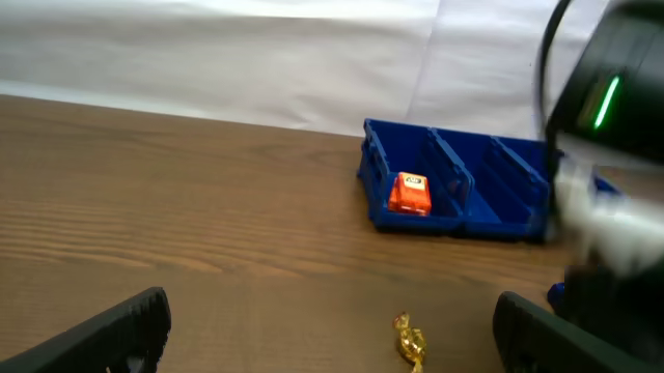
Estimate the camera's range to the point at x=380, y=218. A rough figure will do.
Around 382 mm.

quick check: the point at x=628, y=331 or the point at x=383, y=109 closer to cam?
The point at x=628, y=331, by the look of it.

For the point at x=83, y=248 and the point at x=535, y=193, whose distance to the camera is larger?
Probably the point at x=535, y=193.

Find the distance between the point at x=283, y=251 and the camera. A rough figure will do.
350 mm.

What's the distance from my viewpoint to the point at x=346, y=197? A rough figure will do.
Roughly 453 mm.

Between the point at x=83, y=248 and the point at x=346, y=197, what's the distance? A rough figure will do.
Just about 294 mm.

